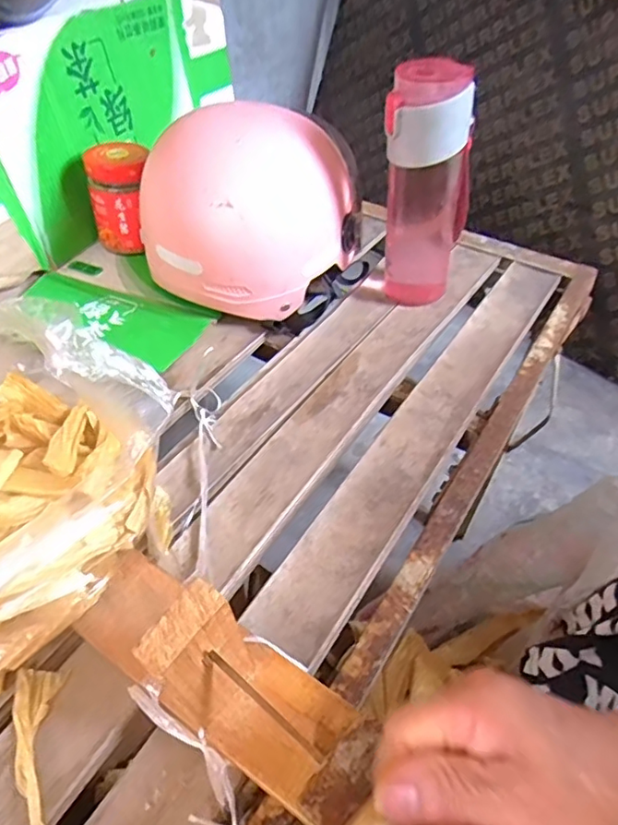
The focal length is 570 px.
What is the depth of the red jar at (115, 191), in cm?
64.2
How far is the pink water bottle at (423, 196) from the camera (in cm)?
56.2
